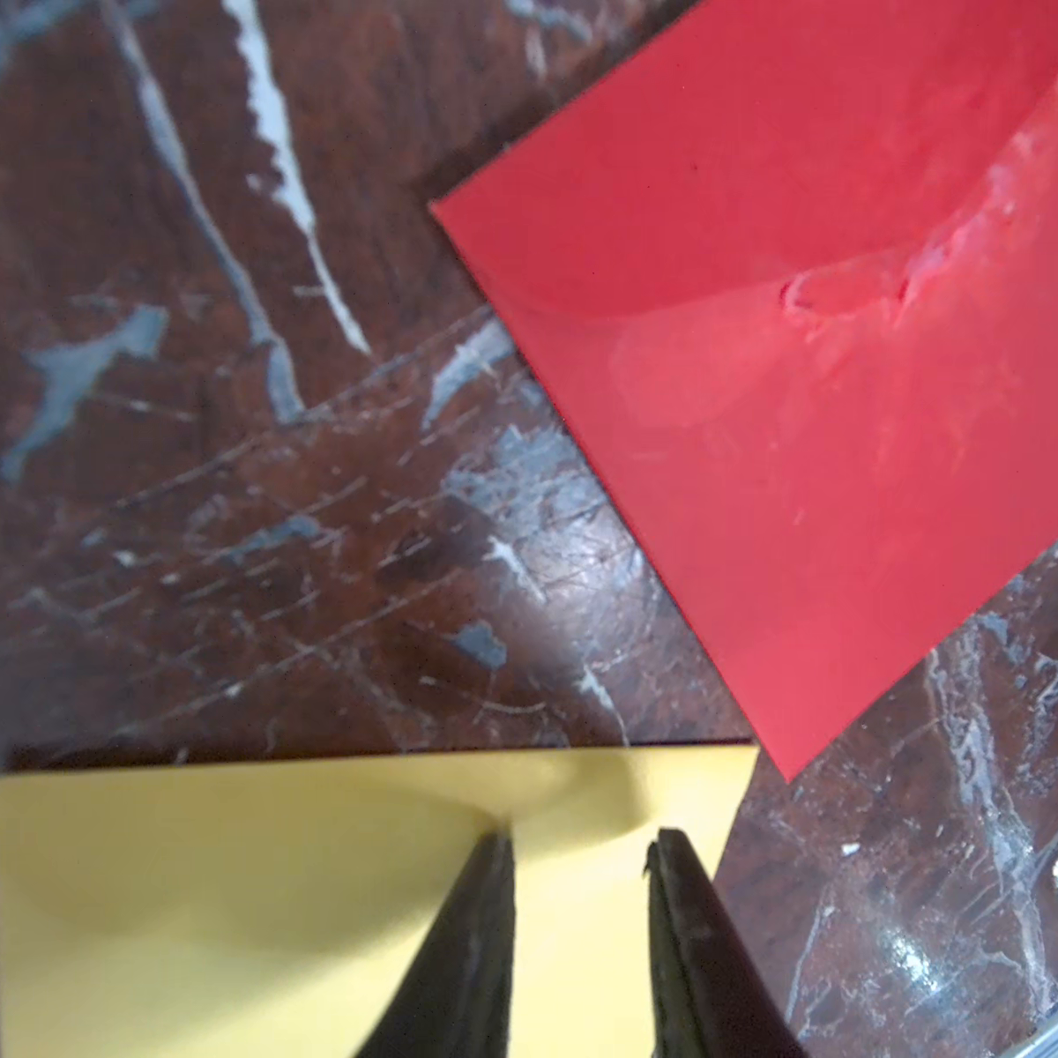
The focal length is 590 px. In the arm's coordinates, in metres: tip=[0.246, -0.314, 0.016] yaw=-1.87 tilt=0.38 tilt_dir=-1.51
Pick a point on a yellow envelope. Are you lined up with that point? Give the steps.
Yellow envelope: pixel (217, 905)
Where the gripper would land: (568, 831)
Gap right in the image ≈ -0.052 m
Gap up in the image ≈ 0.006 m (as if seen from straight overhead; perspective puts the point's pixel below the landing spot)
Image right, in the arm's axes = (cos(yaw), sin(yaw)) = (cos(-1.87), sin(-1.87)) = (-0.295, -0.956)
Image up, in the arm's axes = (-sin(yaw), cos(yaw)) = (0.956, -0.295)
Move = gap right · image right + gap up · image up = -0.052 · (-0.295, -0.956) + 0.006 · (0.956, -0.295) = (0.021, 0.048) m
New position = tip + move = (0.246, -0.314) + (0.021, 0.048) = (0.267, -0.266) m
Length of the move = √(0.021² + 0.048²) = 0.052 m
Lined up (within 0.02 m)? 0.052 ≥ 0.02, so no
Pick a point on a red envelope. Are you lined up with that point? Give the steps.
Red envelope: pixel (823, 258)
Where the gripper would land: (568, 831)
Gap right in the image ≈ 0.034 m
Gap up in the image ≈ 0.085 m
Image right, in the arm's axes = (cos(yaw), sin(yaw)) = (cos(-1.87), sin(-1.87)) = (-0.295, -0.956)
Image up, in the arm's axes = (-sin(yaw), cos(yaw)) = (0.956, -0.295)
Move = gap right · image right + gap up · image up = 0.034 · (-0.295, -0.956) + 0.085 · (0.956, -0.295) = (0.071, -0.058) m
New position = tip + move = (0.246, -0.314) + (0.071, -0.058) = (0.317, -0.372) m
Length of the move = √(0.071² + (-0.058)²) = 0.092 m
Lined up (within 0.02 m)? 0.092 ≥ 0.02, so no
